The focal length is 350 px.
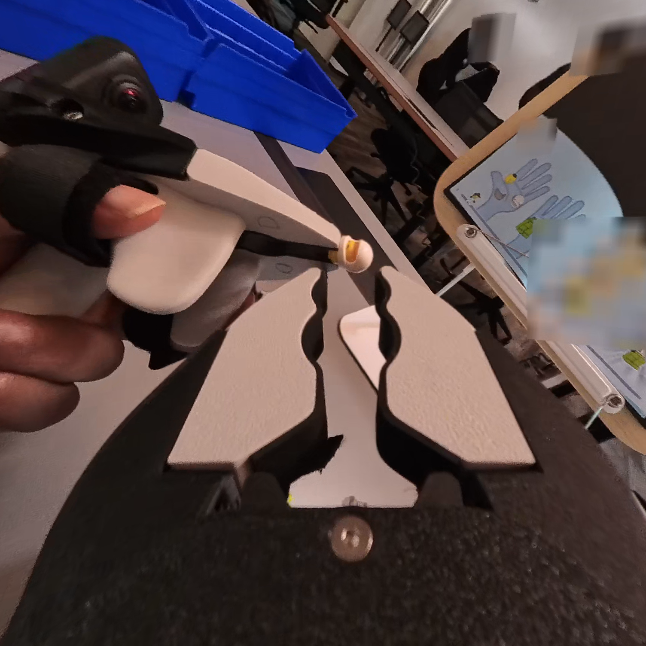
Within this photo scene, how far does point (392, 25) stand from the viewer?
13.497 ft

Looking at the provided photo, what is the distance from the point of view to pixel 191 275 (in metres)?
0.113

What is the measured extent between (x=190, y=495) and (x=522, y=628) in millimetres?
51

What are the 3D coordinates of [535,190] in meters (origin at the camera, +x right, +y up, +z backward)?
(0.199, 0.124, -0.294)

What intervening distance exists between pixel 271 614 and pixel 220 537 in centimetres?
1.2

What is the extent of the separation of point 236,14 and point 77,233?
68.3 centimetres

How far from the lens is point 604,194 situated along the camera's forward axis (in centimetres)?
27.2

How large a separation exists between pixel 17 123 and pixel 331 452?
0.276 meters

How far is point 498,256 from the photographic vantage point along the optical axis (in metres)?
0.313

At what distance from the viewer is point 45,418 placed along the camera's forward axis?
0.423ft

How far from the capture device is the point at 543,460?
6.3cm

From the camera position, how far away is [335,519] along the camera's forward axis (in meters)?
0.054

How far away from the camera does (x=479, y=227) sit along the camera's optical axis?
1.062ft

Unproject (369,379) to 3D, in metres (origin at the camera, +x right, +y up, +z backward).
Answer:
(0.054, -0.058, -0.381)

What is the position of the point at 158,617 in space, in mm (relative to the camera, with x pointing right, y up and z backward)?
(-19, -35, -47)

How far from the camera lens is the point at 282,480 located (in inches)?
3.04

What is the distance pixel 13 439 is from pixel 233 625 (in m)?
0.215
